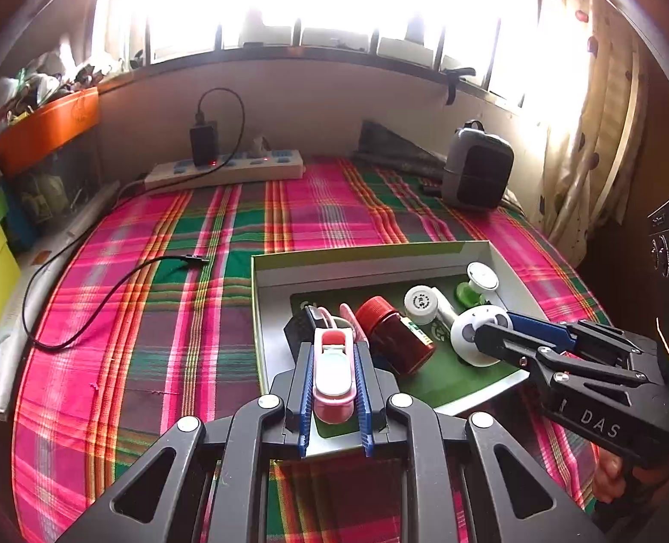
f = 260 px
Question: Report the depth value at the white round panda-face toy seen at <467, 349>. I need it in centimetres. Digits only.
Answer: 14.7

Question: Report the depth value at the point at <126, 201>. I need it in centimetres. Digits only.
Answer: 31.4

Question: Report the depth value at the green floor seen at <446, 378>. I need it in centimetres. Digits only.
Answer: 17.3

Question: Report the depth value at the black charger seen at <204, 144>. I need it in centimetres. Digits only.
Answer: 33.3

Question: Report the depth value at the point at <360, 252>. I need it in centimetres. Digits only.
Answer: 21.9

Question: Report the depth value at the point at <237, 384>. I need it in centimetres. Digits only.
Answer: 15.5

